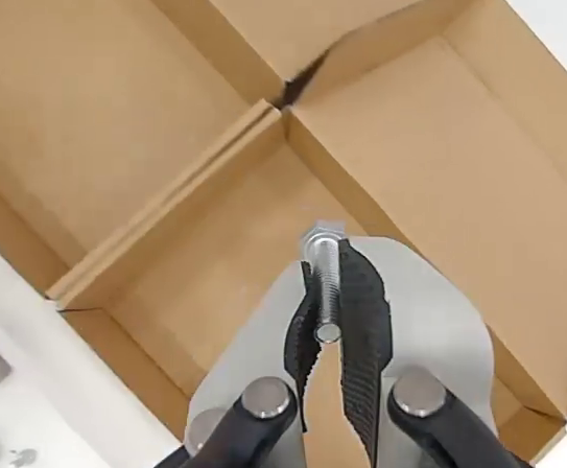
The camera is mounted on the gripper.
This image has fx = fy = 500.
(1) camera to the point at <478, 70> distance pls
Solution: ~46.6cm
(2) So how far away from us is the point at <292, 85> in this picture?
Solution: ~38.0cm
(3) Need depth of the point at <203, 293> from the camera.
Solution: ~42.6cm
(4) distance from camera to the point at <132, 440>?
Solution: ~42.1cm
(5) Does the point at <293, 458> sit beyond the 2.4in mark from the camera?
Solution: yes
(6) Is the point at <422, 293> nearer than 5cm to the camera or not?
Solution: no
